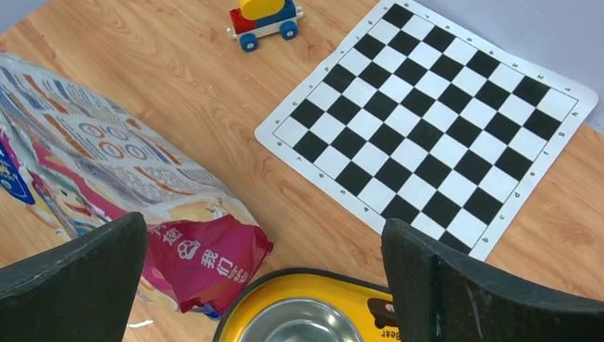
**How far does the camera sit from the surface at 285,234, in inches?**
20.0

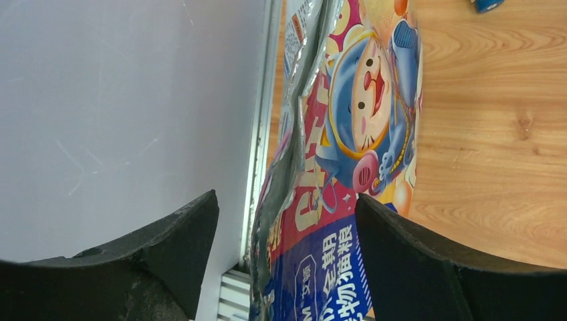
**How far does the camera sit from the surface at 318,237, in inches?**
6.6

